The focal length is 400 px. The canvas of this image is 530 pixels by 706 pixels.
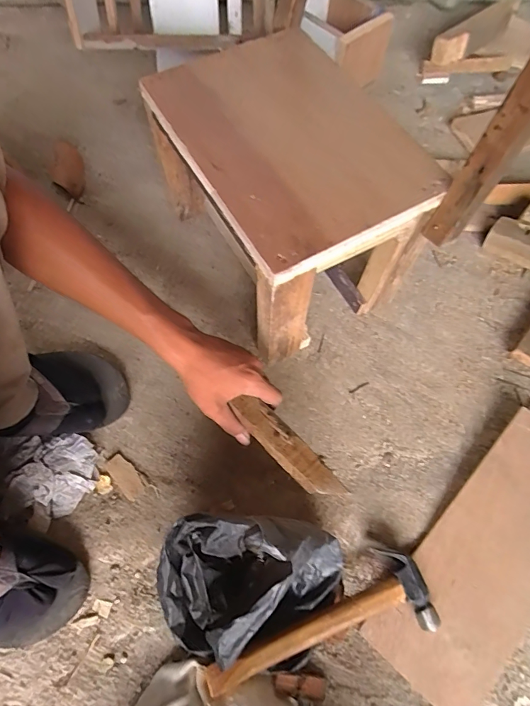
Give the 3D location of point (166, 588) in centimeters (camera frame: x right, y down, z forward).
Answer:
(-9.8, 23.4, 39.1)

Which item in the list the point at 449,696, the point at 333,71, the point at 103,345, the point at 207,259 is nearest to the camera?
the point at 449,696

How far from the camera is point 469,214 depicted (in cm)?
41.5

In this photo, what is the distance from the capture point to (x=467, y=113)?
0.794 meters

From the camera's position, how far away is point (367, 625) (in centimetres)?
44.5

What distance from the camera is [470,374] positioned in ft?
1.873

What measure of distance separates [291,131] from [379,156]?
0.103 metres

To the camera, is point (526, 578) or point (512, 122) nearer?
point (512, 122)

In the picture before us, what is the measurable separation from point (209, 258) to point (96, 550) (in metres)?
0.435

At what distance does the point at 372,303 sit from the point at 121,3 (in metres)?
0.714

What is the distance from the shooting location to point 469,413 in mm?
547

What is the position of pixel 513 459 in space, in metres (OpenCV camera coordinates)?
(0.307, 0.132, 0.504)

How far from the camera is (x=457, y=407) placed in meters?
0.550

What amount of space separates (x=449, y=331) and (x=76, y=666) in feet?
2.069

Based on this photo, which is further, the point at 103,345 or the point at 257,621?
the point at 103,345

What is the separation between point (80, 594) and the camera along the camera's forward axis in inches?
17.20

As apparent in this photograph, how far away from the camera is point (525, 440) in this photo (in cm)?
50.7

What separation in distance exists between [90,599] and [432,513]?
41.6 centimetres

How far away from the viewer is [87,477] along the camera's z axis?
49.5 centimetres

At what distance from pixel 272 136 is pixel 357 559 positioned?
1.645ft

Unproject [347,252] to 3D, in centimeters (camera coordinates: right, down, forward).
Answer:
(8.2, -10.0, 41.1)

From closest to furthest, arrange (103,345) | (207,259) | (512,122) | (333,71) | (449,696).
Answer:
(512,122), (449,696), (333,71), (103,345), (207,259)
